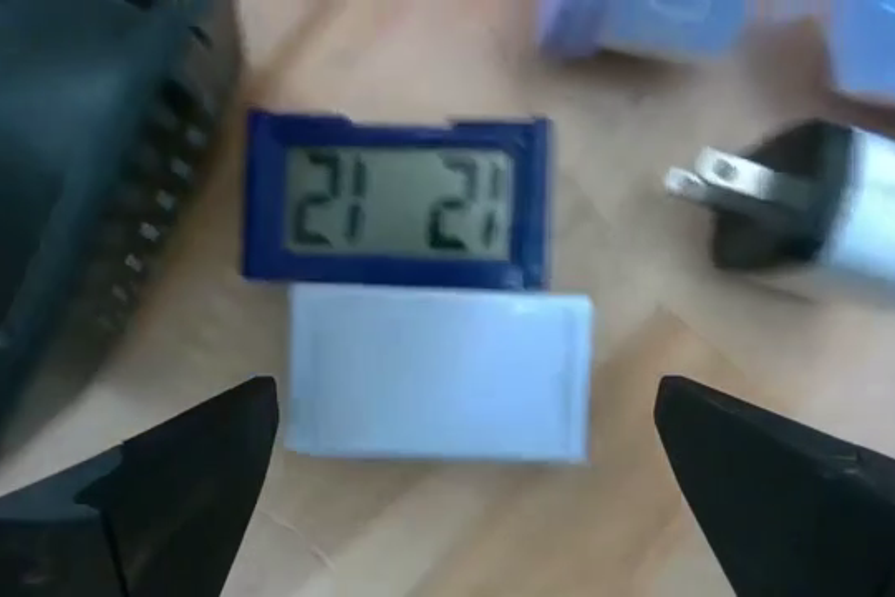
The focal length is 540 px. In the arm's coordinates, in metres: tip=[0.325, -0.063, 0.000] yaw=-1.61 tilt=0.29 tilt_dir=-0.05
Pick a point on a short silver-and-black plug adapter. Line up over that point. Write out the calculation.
Short silver-and-black plug adapter: pixel (826, 204)
Going straight down, the gripper lands at: (470, 397)
Gap right in the picture ~ 0.062 m
Gap up in the picture ~ 0.037 m
Picture right, in the arm's axes = (cos(yaw), sin(yaw)) = (cos(-1.61), sin(-1.61)) = (-0.039, -0.999)
Picture up, in the arm's axes = (-sin(yaw), cos(yaw)) = (0.999, -0.039)
Move = gap right * picture right + gap up * picture up = 0.062 * (-0.039, -0.999) + 0.037 * (0.999, -0.039) = (0.035, -0.063) m
Target = tip + move = (0.325, -0.063) + (0.035, -0.063) = (0.360, -0.126) m
Distance to move = sqrt(0.035**2 + (-0.063)**2) = 0.072 m
Lined up to begin with (within 0.02 m)? 0.072 >= 0.02, so no
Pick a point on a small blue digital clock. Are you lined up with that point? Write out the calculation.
Small blue digital clock: pixel (403, 206)
Going straight down, the gripper lands at: (470, 397)
Gap right in the picture ~ -0.014 m
Gap up in the picture ~ 0.038 m
Picture right, in the arm's axes = (cos(yaw), sin(yaw)) = (cos(-1.61), sin(-1.61)) = (-0.039, -0.999)
Picture up, in the arm's axes = (-sin(yaw), cos(yaw)) = (0.999, -0.039)
Move = gap right * picture right + gap up * picture up = -0.014 * (-0.039, -0.999) + 0.038 * (0.999, -0.039) = (0.039, 0.013) m
Target = tip + move = (0.325, -0.063) + (0.039, 0.013) = (0.364, -0.050) m
Distance to move = sqrt(0.039**2 + 0.013**2) = 0.041 m
Lined up (within 0.02 m)? 0.041 >= 0.02, so no
